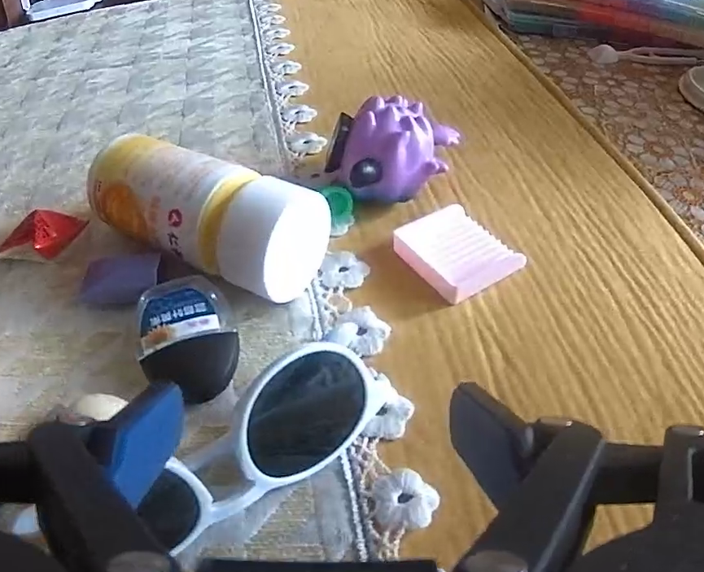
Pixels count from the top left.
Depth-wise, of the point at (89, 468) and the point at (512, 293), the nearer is the point at (89, 468).
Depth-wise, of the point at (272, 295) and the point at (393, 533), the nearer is the point at (393, 533).
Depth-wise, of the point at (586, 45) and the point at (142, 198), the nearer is the point at (142, 198).
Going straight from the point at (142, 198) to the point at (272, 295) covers 68 millimeters.
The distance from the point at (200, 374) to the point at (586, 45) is 411 millimeters.
